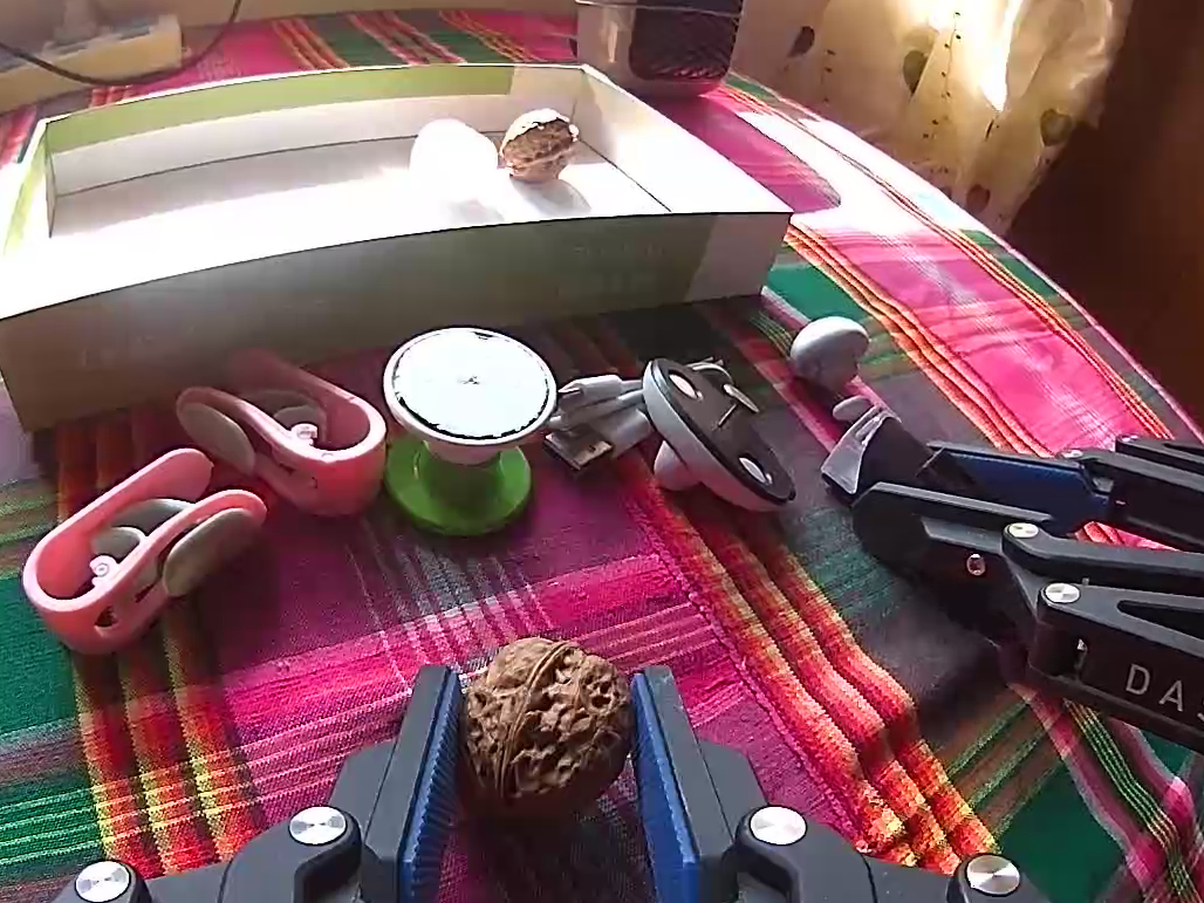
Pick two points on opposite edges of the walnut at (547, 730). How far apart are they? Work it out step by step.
Actual span ≈ 2.9 cm
Edges: (547, 638), (547, 818)
Apparent span = 818 - 638 = 180 px
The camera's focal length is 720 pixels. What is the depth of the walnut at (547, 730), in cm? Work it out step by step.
Depth = focal length · actual span / apparent span = 720 · 2.9 / 180 = 11.6 cm
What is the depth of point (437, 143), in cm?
23.7
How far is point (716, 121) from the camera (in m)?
0.394
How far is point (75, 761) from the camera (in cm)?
10.7
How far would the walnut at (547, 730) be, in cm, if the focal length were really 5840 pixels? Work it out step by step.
Depth = focal length · actual span / apparent span = 5840 · 2.9 / 180 = 94.1 cm
